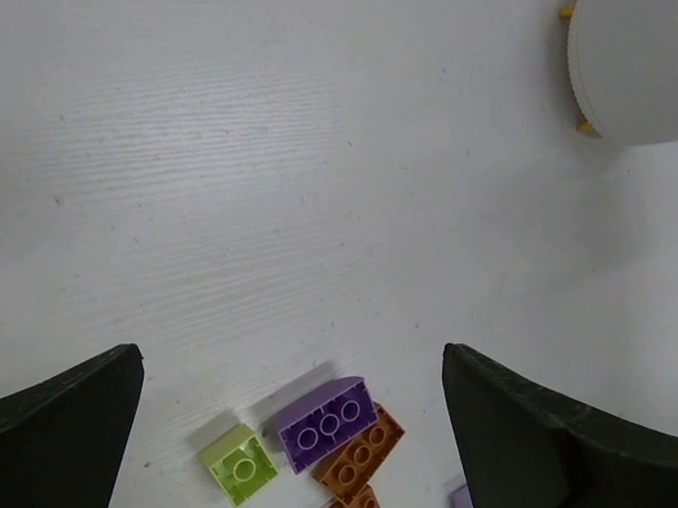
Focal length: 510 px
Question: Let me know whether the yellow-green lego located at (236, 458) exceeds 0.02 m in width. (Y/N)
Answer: Y.

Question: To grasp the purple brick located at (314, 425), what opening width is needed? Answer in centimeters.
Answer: 3.7 cm.

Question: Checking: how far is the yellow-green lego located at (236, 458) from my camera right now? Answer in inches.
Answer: 11.1 in.

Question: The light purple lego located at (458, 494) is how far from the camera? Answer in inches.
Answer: 15.1 in.

